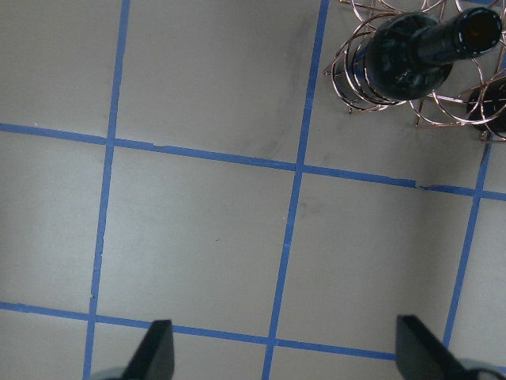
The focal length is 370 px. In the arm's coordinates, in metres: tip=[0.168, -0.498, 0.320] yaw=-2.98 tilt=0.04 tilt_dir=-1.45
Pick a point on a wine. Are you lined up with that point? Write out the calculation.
Wine: pixel (406, 58)
Spot straight below the gripper: (264, 221)
Error right in the image ≈ 0.110 m
Error up in the image ≈ 0.151 m
Image right, in the arm's axes = (cos(yaw), sin(yaw)) = (cos(-2.98), sin(-2.98)) = (-0.987, -0.161)
Image up, in the arm's axes = (-sin(yaw), cos(yaw)) = (0.161, -0.987)
Move = error right · image right + error up · image up = 0.110 · (-0.987, -0.161) + 0.151 · (0.161, -0.987) = (-0.084, -0.167) m
Target = tip + move = (0.168, -0.498) + (-0.084, -0.167) = (0.084, -0.665) m
Distance to move = √((-0.084)² + (-0.167)²) = 0.187 m
Lined up (within 0.02 m)? 0.187 ≥ 0.02, so no
